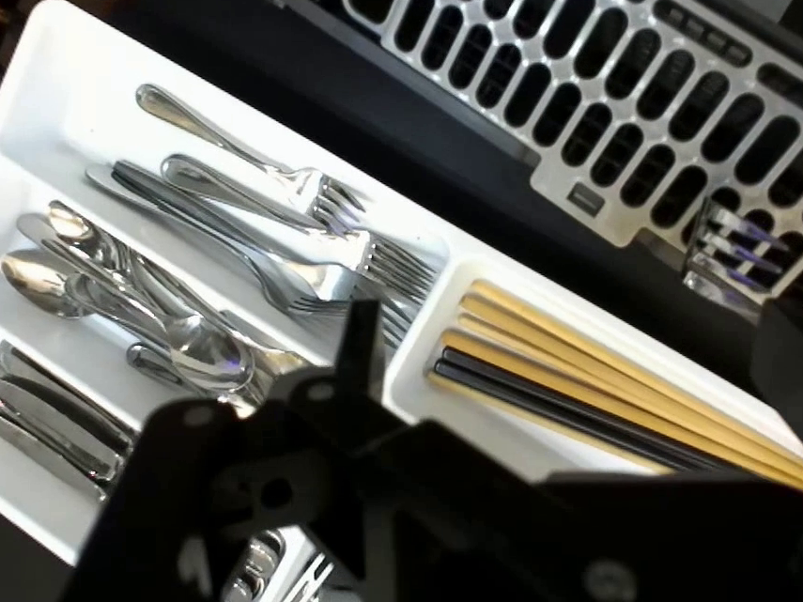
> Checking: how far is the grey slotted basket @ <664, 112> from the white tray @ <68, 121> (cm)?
37.2 cm
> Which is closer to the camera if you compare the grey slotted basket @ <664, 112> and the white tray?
The grey slotted basket
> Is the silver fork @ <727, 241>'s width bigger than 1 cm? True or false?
True
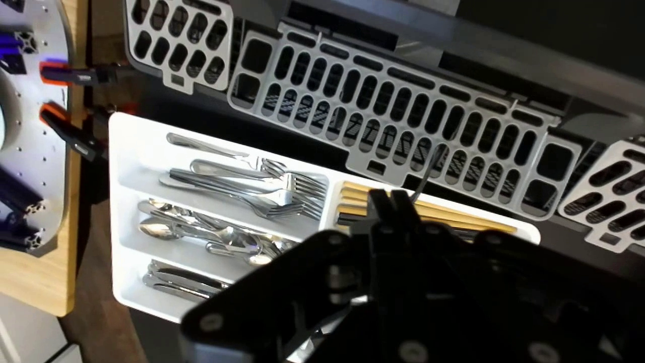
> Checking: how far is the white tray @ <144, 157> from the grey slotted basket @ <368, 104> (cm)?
35.3 cm
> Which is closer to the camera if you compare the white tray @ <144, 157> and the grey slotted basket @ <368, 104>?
The grey slotted basket
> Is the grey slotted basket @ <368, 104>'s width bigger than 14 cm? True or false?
False
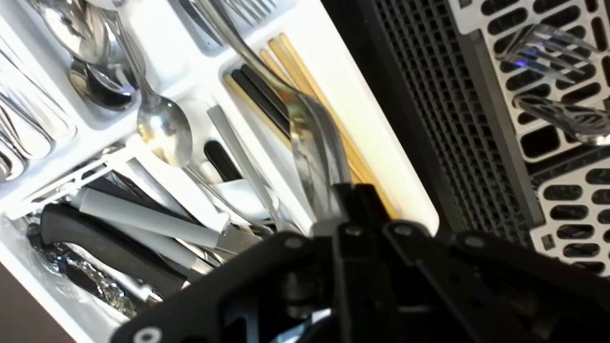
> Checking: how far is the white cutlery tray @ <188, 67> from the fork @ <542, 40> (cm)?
22.6 cm
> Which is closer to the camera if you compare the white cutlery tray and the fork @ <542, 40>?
The fork
